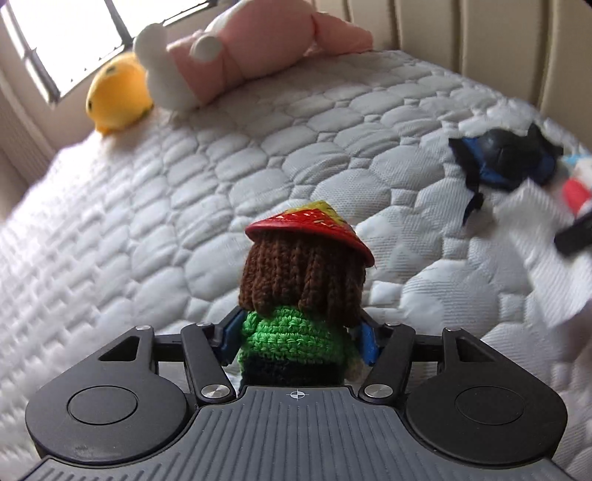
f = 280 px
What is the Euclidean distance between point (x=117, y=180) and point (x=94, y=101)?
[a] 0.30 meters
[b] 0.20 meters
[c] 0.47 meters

[a]

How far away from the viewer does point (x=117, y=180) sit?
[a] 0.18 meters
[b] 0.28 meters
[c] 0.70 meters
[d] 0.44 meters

[d]

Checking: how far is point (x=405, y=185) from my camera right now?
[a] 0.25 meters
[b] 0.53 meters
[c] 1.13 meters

[a]

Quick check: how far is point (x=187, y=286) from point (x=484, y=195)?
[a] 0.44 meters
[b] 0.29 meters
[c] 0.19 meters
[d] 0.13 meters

[b]

